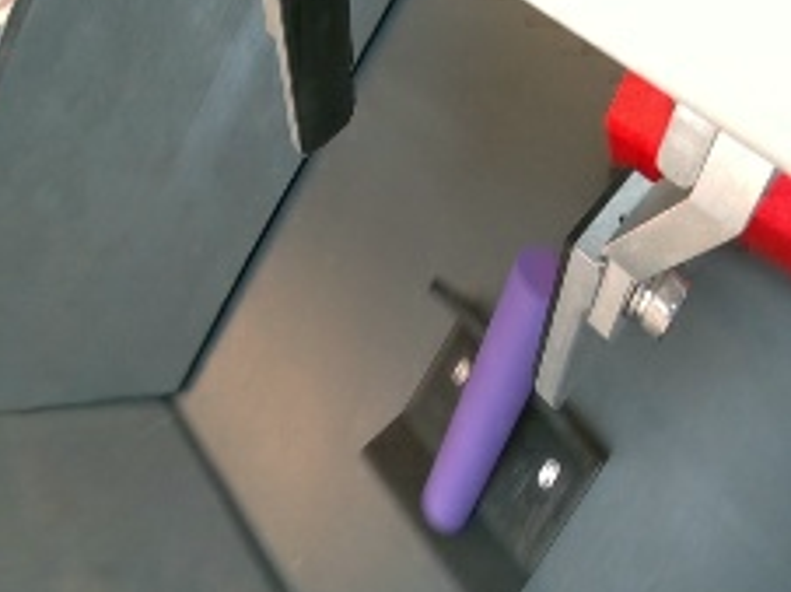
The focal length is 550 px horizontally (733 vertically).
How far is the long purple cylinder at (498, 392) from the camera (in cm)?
27.5
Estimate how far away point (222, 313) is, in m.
0.476
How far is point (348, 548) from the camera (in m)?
0.410
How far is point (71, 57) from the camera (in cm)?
39.6
